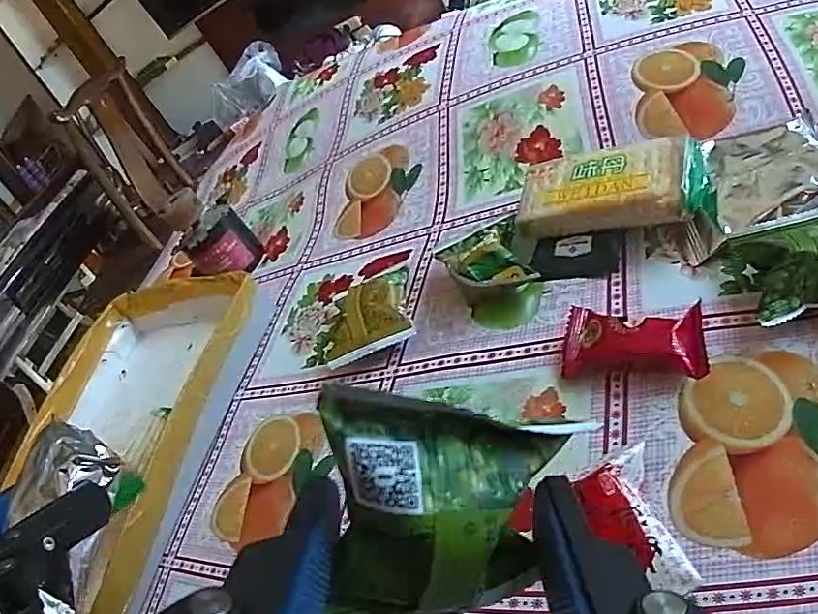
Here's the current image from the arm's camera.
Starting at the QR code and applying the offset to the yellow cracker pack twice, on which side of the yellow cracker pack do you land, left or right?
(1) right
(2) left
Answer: (1) right
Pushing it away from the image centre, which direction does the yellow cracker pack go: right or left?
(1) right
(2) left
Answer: (1) right
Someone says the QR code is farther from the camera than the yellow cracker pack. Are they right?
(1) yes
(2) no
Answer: (2) no
